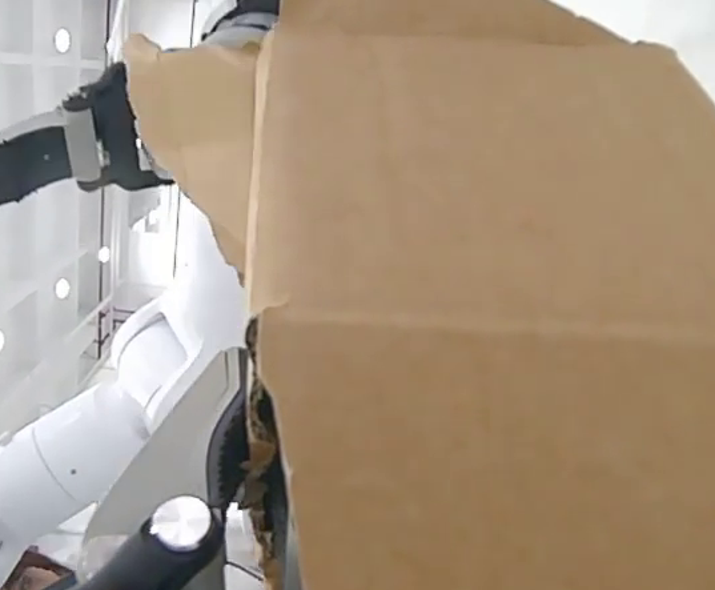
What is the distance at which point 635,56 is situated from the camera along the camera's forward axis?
120 mm

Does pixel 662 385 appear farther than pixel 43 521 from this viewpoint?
No

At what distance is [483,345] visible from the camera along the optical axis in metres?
0.068

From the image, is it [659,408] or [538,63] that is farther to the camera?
[538,63]

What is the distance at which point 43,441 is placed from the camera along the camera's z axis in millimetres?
513

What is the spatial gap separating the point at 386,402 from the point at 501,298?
0.059ft

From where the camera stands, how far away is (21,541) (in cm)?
51.9

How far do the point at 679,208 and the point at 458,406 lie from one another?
0.047 metres

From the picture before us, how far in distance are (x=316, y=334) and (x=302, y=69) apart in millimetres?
55

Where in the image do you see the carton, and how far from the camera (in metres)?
(567, 361), 0.068 metres

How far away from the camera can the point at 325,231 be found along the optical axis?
7.6 centimetres

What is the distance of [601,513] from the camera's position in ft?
0.207

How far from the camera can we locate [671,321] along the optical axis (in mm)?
72

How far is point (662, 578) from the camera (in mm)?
62

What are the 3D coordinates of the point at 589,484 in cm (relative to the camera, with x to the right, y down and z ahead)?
(2.3, 1.9, 6.4)

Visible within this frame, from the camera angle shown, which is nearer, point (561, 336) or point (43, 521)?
point (561, 336)

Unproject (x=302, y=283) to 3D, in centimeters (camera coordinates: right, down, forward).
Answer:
(-0.6, -0.1, 7.0)

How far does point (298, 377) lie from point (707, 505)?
4.3cm
